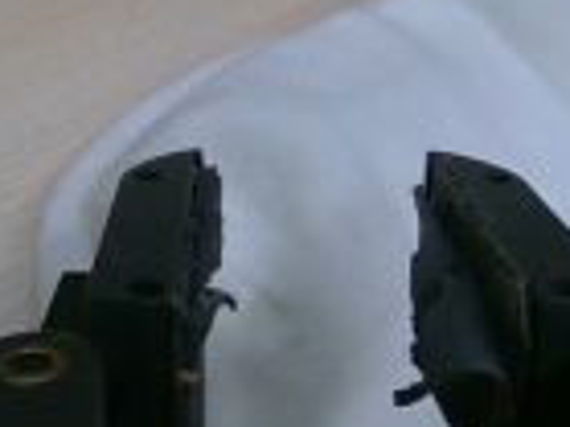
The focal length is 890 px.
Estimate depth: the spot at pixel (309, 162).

121 mm

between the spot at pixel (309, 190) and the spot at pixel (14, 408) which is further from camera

the spot at pixel (309, 190)

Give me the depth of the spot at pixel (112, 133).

148 mm

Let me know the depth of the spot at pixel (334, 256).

115 mm

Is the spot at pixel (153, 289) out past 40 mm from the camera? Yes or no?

yes

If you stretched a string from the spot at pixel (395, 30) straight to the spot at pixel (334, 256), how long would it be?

58 mm

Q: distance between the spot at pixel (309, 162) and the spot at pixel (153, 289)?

51 mm

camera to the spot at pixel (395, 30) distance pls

157 mm

